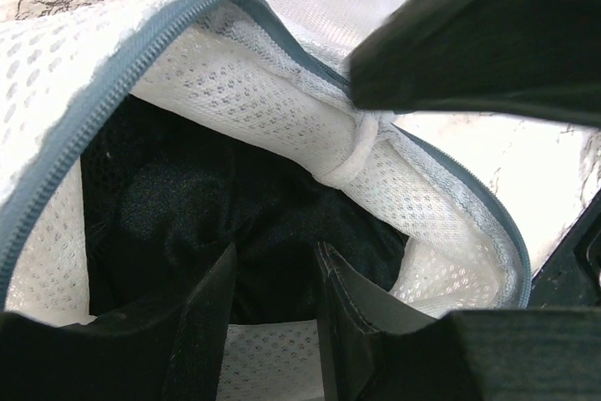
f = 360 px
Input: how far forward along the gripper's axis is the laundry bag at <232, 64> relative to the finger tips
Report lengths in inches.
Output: 1.2 in
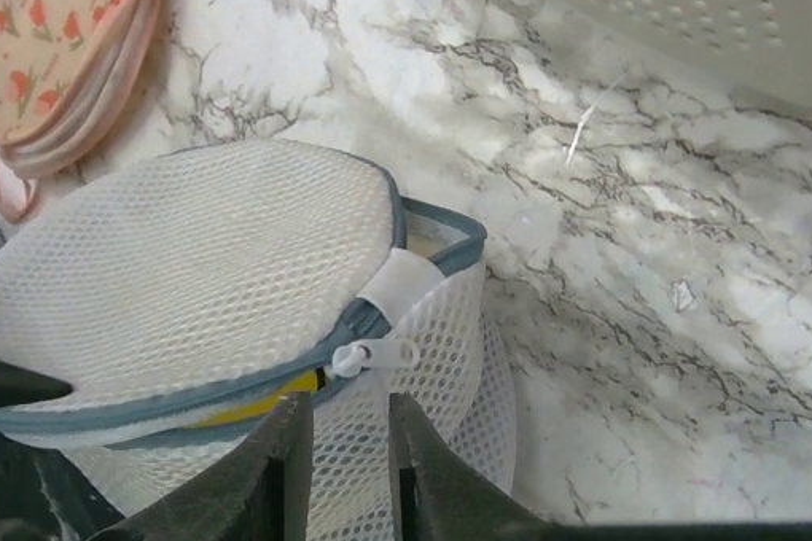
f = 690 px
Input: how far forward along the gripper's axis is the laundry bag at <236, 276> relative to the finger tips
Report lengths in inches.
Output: 2.0 in
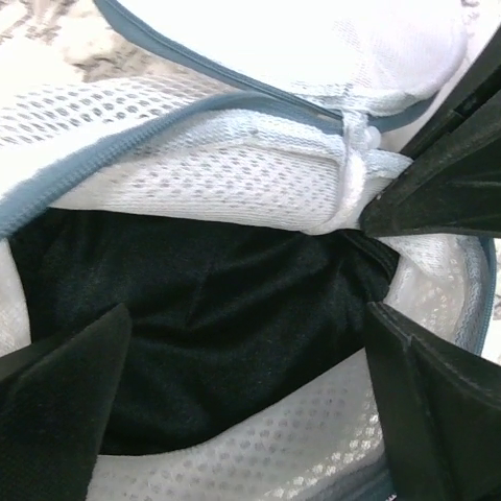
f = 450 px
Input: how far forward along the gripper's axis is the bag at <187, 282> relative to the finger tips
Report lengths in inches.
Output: 1.2 in
